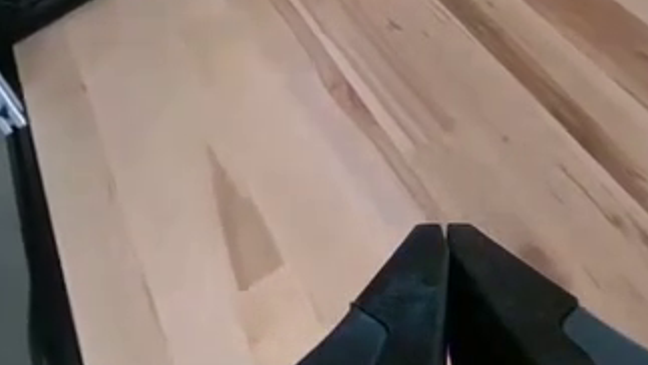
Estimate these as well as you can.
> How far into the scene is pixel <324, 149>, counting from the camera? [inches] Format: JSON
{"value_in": 16.9}
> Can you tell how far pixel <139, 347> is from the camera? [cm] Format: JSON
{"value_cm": 40.1}
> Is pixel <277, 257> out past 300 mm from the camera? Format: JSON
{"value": true}
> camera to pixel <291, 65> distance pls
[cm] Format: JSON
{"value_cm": 47.8}
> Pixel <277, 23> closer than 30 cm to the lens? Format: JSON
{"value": false}
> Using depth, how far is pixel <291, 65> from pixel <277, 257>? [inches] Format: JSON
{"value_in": 6.0}
